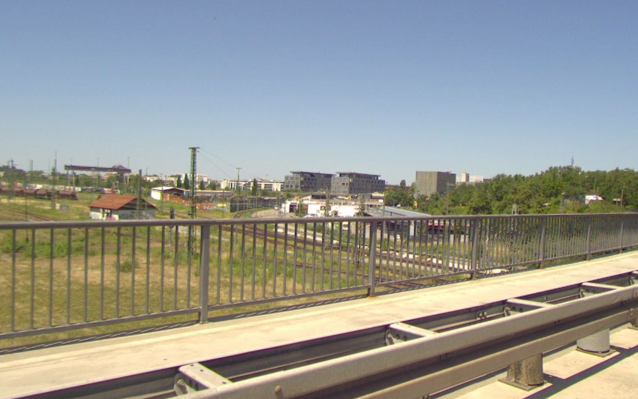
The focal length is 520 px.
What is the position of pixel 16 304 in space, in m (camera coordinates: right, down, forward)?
(-22.87, 7.66, 40.28)

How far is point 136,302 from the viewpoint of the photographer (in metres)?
42.8

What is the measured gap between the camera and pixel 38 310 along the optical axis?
39039mm

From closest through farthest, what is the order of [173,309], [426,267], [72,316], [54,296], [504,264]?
[426,267]
[504,264]
[72,316]
[173,309]
[54,296]

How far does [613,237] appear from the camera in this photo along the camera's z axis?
12.4 m

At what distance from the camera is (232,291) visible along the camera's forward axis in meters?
48.5

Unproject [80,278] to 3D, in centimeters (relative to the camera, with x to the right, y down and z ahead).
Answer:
(-2354, 752, 5252)

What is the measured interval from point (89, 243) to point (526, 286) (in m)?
74.9

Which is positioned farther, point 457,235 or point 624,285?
point 457,235

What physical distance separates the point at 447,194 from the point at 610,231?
52.6 meters

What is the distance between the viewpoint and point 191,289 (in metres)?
48.7

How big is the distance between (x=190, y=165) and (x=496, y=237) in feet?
202

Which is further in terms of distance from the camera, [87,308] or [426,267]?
[87,308]

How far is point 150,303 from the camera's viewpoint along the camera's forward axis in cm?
4282

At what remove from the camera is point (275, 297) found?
152 feet

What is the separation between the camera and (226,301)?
44.1m

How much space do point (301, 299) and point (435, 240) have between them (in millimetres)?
39137

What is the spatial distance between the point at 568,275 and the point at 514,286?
198cm

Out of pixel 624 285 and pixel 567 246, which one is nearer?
pixel 624 285

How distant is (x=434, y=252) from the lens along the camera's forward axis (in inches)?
295

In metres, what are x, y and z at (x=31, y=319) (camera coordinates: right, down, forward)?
(-19.33, 7.81, 35.84)

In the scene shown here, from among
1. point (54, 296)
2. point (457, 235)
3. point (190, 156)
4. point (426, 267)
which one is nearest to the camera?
point (426, 267)

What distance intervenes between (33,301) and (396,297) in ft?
98.2
